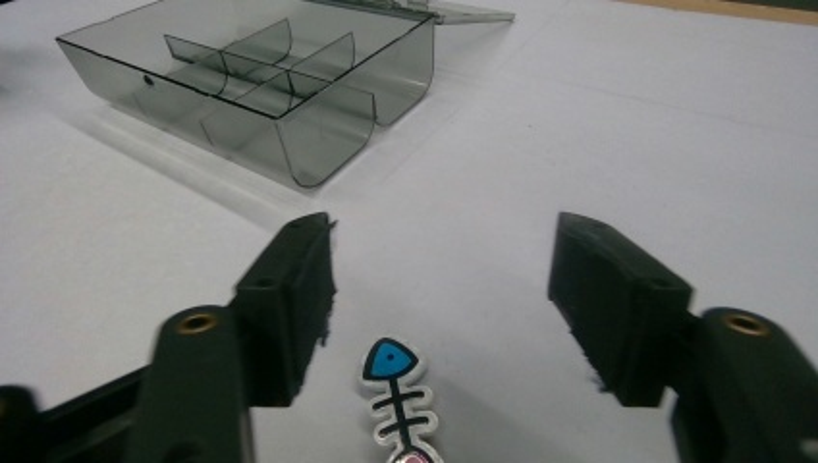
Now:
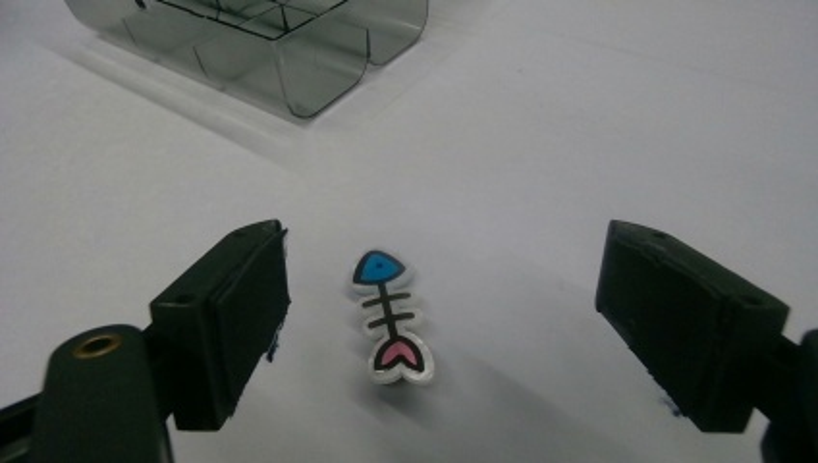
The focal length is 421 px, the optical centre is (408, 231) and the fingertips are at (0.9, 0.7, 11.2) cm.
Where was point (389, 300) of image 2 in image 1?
[402, 400]
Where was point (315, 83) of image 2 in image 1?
[321, 150]
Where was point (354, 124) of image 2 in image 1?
[361, 191]
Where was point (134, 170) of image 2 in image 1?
[140, 250]
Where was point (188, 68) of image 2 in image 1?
[195, 137]
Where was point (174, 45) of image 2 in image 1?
[182, 113]
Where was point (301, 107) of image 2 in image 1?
[308, 175]
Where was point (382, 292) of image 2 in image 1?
[395, 391]
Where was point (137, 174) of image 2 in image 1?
[143, 254]
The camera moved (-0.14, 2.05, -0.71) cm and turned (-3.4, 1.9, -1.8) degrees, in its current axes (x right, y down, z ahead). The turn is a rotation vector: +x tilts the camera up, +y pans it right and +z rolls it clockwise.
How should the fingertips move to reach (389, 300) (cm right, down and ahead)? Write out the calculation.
Match in image 1: (402, 400)
Lens distortion: small
Corrected for the turn = (402, 400) rotated by (3.4, -1.9, 1.8) degrees = (383, 371)
Shift in y = 371 - 300 = 71 px
Pixels from centre = 371 - 231 = 140 px
Depth = (focal length · move down - pixels from centre · move ahead) / shift = (421 · 2.05 - 140 · (-0.71)) / 71 = (863.05 - (-99.4)) / 71 = 962.45 / 71 = 13.6 cm
Right of the camera = (x - centre x) · depth / focal length = (389 - 408) · 13.6 / 421 = -0.6 cm
Down from the camera = (y - centre y) · depth / focal length = (300 - 231) · 13.6 / 421 = 2.2 cm
From the fingertips = (right, down, depth) - fingertips = (-0.6, 2.2, 13.6) - (0.9, 0.7, 11.2) = (-1.5, 1.5, 2.4) cm
Between the fingers? no
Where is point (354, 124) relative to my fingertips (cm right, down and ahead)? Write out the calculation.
Match in image 1: (361, 191)
Lens distortion: small
Corrected for the turn = (361, 191) rotated by (3.4, -1.9, 1.8) degrees = (348, 164)
Shift in y = 164 - 124 = 40 px
Pixels from centre = 164 - 231 = -67 px
Depth = (focal length · move down - pixels from centre · move ahead) / shift = (421 · 2.05 - (-67) · (-0.71)) / 40 = (863.05 - 47.57) / 40 = 815.48 / 40 = 20.4 cm
Right of the camera = (x - centre x) · depth / focal length = (354 - 408) · 20.4 / 421 = -2.6 cm
Down from the camera = (y - centre y) · depth / focal length = (124 - 231) · 20.4 / 421 = -5.2 cm
From the fingertips = (right, down, depth) - fingertips = (-2.6, -5.2, 20.4) - (0.9, 0.7, 11.2) = (-3.5, -5.9, 9.2) cm
Between the fingers? no
